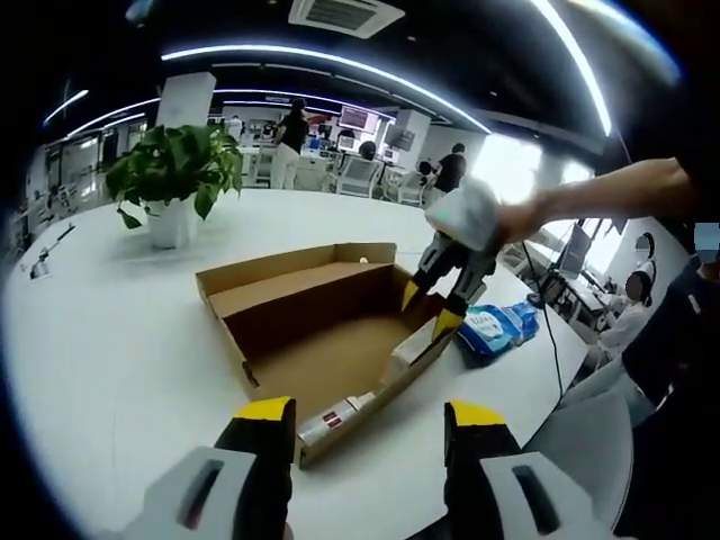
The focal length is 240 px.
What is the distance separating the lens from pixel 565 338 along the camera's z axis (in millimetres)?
564

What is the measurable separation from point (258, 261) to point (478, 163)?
542.2 centimetres

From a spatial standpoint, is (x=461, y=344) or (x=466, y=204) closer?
(x=466, y=204)

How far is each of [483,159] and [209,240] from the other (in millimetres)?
5411

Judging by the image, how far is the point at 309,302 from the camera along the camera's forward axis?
0.981ft

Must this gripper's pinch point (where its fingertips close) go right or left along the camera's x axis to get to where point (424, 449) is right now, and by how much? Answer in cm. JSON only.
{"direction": "right", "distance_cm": 6.7}

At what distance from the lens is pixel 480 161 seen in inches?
165.42

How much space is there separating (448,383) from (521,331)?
25.9 cm

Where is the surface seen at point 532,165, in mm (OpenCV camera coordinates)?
(3127, -2460, 3304)

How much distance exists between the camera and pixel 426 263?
31.6 centimetres

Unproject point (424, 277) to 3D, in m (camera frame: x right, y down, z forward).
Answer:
(0.073, -0.021, 0.316)

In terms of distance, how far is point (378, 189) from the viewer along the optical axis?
3.413 meters

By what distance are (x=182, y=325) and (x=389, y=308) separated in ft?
1.164

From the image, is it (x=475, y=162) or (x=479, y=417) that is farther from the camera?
(x=475, y=162)

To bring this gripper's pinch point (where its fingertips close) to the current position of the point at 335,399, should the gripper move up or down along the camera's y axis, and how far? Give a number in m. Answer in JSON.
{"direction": "down", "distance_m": 0.079}

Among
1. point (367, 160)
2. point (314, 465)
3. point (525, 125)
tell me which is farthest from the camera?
point (525, 125)

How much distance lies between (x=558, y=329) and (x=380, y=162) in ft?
8.784

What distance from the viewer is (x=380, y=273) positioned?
385mm

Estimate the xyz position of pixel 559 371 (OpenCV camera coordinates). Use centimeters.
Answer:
(46.0, 19.2, 41.9)

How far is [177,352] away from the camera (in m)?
0.235

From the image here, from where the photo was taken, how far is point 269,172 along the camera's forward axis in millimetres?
2455

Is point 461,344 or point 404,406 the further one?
point 461,344

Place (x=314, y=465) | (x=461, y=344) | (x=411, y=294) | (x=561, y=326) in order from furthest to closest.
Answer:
1. (x=561, y=326)
2. (x=461, y=344)
3. (x=411, y=294)
4. (x=314, y=465)

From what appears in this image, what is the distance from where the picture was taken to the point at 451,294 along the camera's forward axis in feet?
0.944

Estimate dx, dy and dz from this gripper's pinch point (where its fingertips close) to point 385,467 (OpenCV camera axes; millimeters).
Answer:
(18, 141, 84)

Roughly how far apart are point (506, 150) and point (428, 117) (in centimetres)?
231.2

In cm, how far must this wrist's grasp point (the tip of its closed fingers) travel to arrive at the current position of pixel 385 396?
13.4
